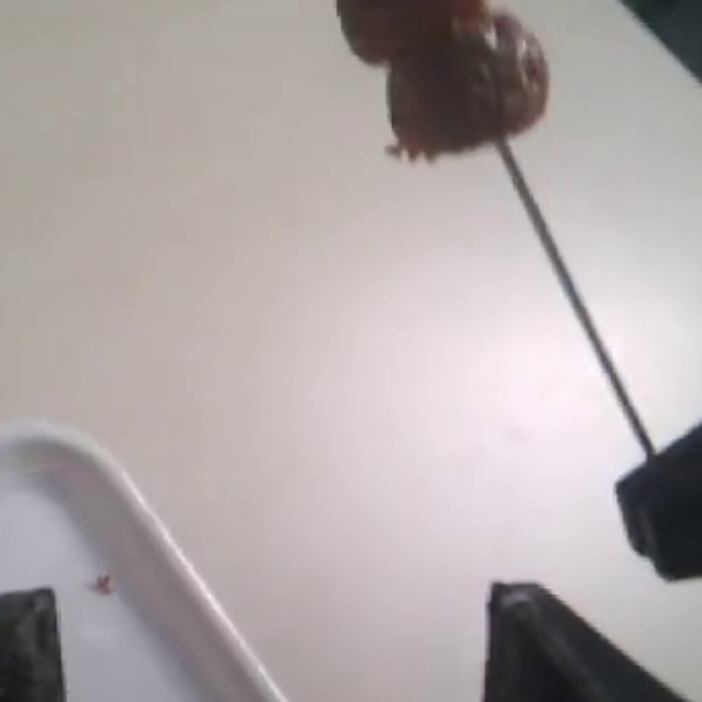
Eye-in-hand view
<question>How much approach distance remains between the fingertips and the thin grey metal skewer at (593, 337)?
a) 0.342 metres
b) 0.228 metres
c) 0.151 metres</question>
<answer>a) 0.342 metres</answer>
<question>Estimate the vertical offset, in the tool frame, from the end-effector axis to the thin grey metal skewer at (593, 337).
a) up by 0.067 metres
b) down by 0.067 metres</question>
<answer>b) down by 0.067 metres</answer>
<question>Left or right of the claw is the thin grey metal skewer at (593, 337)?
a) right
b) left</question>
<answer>a) right</answer>
